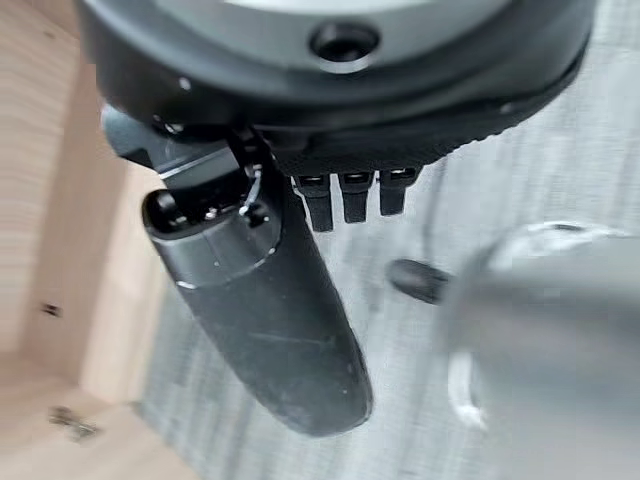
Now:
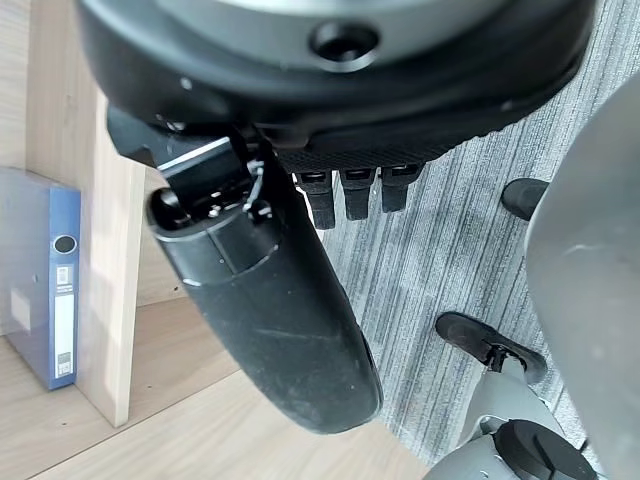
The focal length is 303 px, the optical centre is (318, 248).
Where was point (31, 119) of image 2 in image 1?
out of view
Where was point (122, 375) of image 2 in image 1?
out of view
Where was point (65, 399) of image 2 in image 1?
out of view
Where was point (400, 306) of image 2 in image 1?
hidden
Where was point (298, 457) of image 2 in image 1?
out of view
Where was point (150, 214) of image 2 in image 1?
on the gripper
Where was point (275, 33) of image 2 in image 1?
on the gripper
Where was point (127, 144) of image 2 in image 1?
on the gripper
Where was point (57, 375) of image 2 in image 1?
out of view
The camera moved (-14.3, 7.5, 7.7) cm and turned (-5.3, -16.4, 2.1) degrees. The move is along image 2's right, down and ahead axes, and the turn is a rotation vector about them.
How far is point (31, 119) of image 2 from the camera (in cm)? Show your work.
In image 1: out of view, so can't triangulate
Depth ≈ 44.4 cm
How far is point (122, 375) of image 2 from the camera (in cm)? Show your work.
In image 1: out of view, so can't triangulate
Depth ≈ 39.9 cm
